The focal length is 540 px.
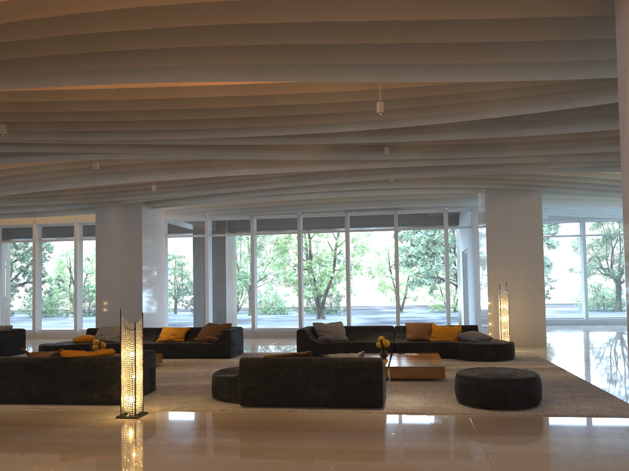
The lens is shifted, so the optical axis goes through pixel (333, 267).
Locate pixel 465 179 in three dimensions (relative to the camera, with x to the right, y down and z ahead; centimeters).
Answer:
(283, -187, 1162)

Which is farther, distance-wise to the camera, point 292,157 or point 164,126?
point 292,157

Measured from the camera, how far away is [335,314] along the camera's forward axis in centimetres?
1555

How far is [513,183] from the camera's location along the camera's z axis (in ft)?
38.9

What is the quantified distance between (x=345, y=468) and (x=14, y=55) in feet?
16.2

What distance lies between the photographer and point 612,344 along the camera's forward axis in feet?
39.9

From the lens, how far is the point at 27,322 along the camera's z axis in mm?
16834

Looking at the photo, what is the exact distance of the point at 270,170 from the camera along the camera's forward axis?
997 centimetres

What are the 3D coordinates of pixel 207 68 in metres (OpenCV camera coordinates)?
(-1.27, -2.01, 5.53)

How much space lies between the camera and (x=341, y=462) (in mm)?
4314

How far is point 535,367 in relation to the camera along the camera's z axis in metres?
9.02

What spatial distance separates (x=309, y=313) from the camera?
15656mm

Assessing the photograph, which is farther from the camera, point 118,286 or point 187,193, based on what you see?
point 118,286

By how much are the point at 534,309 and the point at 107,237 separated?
34.3 feet

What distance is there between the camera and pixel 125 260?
13.6 meters

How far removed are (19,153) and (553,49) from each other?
7968 millimetres

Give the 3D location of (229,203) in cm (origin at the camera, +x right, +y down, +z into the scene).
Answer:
(-289, -177, 1515)

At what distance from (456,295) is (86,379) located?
10663mm

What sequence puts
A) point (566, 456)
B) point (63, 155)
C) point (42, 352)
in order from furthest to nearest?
point (63, 155), point (42, 352), point (566, 456)

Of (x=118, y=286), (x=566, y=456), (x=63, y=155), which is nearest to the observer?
(x=566, y=456)

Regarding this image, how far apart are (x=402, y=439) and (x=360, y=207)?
10245mm

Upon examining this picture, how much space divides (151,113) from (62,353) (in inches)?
130

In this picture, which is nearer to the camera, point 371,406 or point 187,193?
point 371,406
